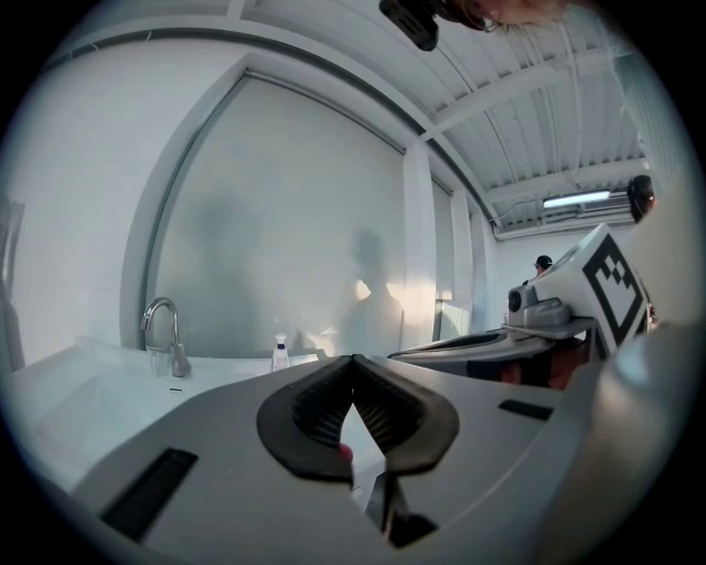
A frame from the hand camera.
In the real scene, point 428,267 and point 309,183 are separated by 97.7 cm, point to point.
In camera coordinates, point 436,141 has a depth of 135.5 cm.
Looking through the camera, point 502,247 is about 279.0 cm away.
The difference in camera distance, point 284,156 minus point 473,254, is -148.6 cm.
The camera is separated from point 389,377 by 7.5 cm.
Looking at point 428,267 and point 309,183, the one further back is point 428,267.
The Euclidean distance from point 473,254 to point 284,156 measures 269.2 cm.
